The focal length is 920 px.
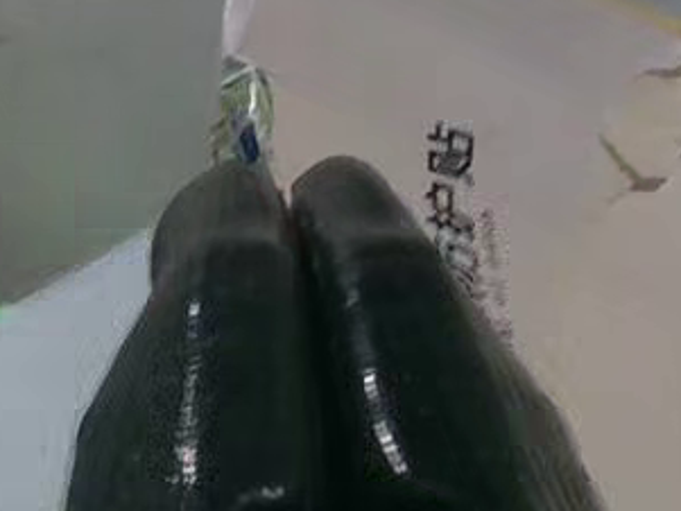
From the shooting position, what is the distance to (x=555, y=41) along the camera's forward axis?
157 millimetres

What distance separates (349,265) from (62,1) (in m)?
0.872

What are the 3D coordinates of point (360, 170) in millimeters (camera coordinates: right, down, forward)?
(2, -9, 94)

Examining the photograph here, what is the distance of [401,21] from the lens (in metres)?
0.140

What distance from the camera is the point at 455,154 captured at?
140 mm

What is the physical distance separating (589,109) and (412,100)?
3.7cm

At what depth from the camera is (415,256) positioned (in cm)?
7.3

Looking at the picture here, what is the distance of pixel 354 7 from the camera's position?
0.135 m

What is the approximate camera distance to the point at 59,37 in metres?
0.883

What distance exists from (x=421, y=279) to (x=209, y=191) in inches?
0.98

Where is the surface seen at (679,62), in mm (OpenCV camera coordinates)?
(57, -33, 162)

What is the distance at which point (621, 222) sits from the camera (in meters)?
0.150

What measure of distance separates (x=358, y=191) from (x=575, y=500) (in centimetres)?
3.4

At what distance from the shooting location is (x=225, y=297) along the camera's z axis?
67mm

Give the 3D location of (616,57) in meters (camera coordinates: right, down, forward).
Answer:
(0.047, -0.034, 0.161)

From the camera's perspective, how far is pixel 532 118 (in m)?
0.151
